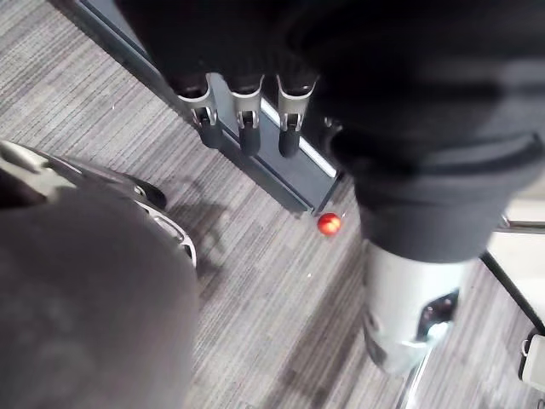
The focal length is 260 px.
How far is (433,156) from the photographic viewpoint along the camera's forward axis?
0.061 meters

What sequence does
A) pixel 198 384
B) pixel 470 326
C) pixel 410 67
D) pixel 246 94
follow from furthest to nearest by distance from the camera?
1. pixel 470 326
2. pixel 198 384
3. pixel 246 94
4. pixel 410 67

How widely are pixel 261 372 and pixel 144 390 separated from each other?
613 mm

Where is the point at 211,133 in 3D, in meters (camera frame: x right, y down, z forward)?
(-0.041, -0.047, 0.155)

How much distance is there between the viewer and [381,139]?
65 mm

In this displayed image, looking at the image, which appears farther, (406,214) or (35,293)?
(35,293)

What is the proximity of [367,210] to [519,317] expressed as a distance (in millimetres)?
1421

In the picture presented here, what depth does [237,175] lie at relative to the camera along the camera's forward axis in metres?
0.632

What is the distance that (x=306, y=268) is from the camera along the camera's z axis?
700 millimetres

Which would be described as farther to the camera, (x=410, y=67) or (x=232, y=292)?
(x=232, y=292)

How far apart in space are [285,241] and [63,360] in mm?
585

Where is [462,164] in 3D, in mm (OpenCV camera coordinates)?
(42, -11, 60)

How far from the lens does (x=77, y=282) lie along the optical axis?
0.124 m

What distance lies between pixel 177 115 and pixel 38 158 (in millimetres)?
418

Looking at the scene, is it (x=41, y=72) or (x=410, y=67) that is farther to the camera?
(x=41, y=72)

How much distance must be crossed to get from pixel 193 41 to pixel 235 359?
68.6 cm

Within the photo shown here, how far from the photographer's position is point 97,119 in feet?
1.725

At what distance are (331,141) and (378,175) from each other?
0.019m

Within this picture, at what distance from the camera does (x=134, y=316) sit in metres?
0.135

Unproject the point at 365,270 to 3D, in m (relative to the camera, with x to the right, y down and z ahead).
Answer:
(0.034, 0.023, 0.102)

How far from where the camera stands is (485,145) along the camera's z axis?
0.189 ft

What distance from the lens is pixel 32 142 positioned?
0.484 m

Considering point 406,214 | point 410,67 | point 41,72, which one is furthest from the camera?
point 41,72
